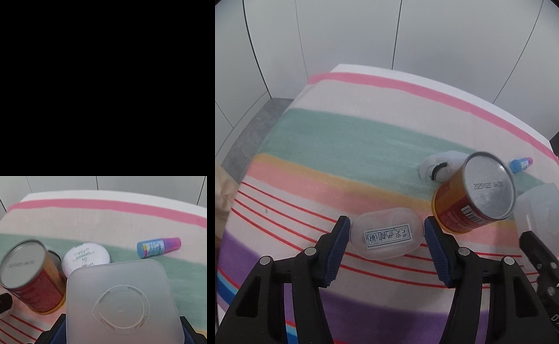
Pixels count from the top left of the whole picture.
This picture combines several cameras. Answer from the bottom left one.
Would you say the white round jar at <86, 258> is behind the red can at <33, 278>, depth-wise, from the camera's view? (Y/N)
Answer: Y
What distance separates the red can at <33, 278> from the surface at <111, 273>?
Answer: 0.063 meters
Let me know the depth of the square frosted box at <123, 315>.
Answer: 0.100 meters
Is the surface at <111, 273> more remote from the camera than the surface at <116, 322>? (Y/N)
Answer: Y
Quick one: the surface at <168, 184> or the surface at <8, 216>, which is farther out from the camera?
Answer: the surface at <168, 184>
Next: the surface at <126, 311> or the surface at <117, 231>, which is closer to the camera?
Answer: the surface at <126, 311>
